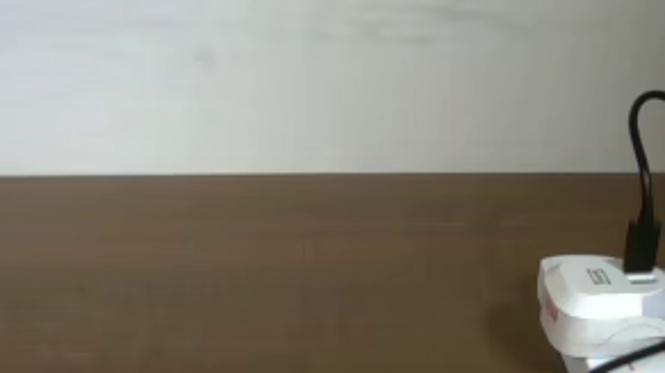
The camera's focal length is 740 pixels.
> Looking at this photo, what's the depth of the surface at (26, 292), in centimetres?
about 47.0 centimetres
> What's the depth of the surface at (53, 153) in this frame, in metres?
about 0.629 metres
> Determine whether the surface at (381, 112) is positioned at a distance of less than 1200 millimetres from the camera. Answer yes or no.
yes
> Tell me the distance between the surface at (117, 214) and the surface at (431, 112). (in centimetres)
about 26.1 centimetres
